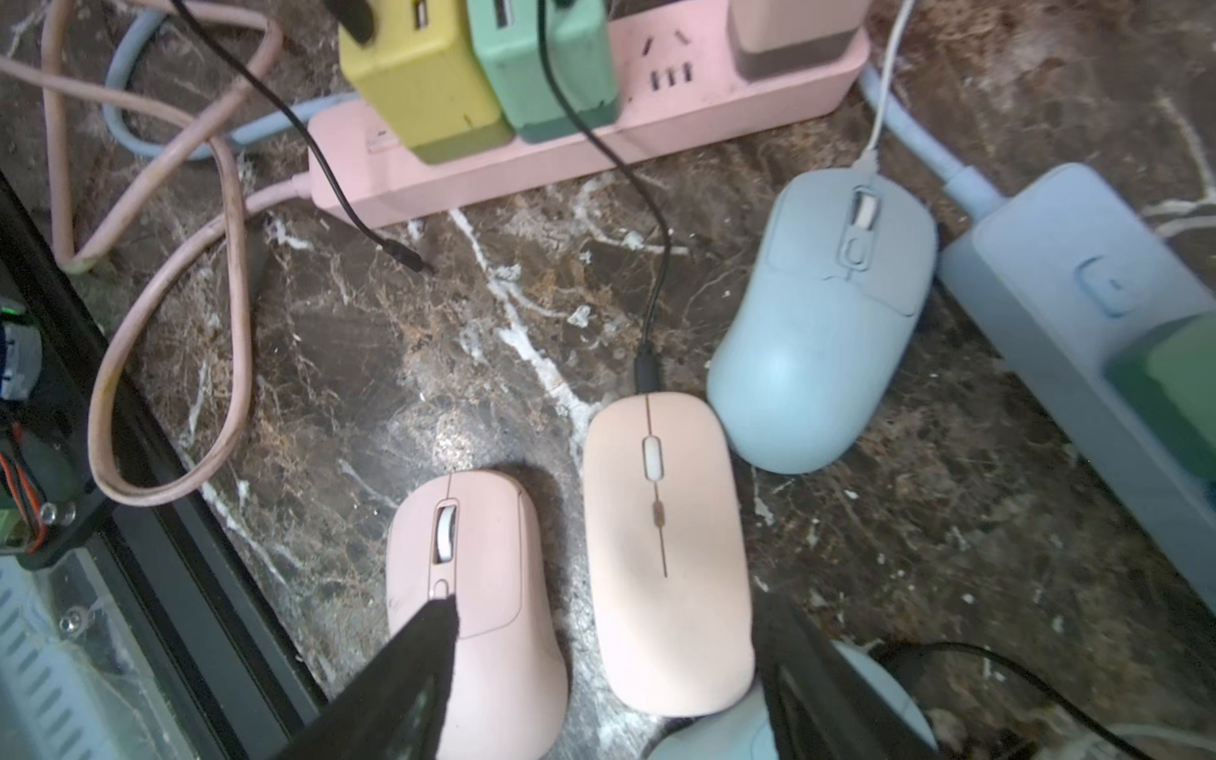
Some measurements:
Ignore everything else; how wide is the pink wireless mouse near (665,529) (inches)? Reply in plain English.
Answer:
I'd say 2.2 in.
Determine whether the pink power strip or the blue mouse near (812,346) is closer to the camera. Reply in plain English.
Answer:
The blue mouse is closer to the camera.
